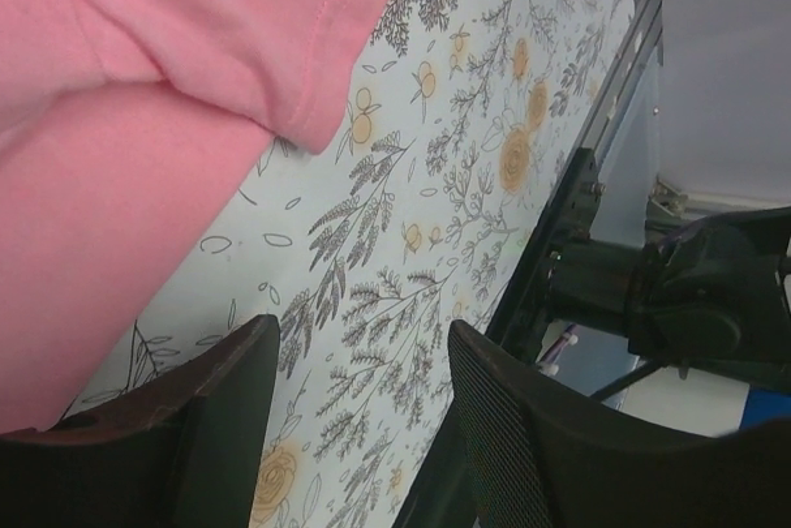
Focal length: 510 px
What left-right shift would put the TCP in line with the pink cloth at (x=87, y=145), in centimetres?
left 6 centimetres
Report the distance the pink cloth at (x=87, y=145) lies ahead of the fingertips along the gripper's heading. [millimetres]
roughly 16 millimetres
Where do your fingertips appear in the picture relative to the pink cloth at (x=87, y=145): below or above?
below
